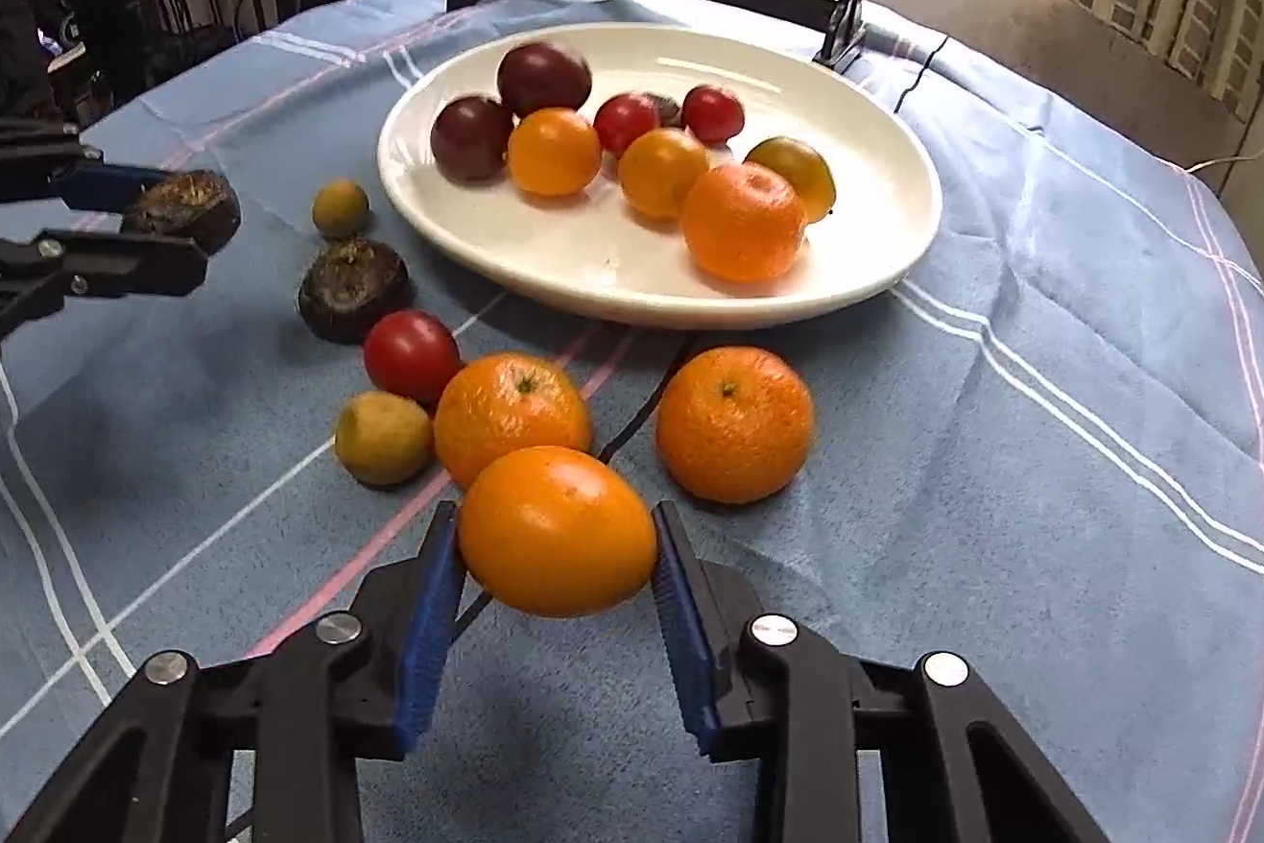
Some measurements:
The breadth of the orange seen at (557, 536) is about 0.037 meters.
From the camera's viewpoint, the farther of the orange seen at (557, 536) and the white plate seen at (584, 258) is the white plate.
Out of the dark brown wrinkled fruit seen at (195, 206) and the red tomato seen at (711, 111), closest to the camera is the dark brown wrinkled fruit.
